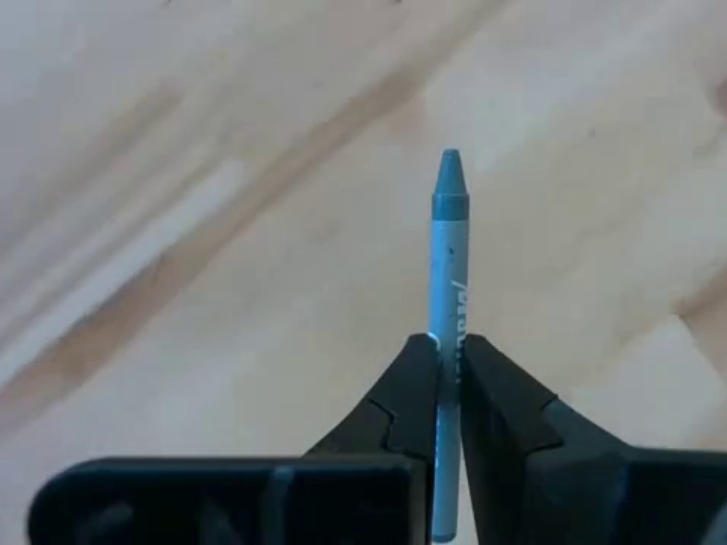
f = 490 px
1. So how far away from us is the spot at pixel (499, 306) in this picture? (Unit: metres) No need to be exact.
0.17
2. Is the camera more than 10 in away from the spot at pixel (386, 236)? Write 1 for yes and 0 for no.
0
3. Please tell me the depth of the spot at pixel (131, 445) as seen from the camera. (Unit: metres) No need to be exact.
0.17
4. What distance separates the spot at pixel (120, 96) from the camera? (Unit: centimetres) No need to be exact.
15
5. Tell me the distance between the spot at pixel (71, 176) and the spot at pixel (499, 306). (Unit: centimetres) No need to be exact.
14
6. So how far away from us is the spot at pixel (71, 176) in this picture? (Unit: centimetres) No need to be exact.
15
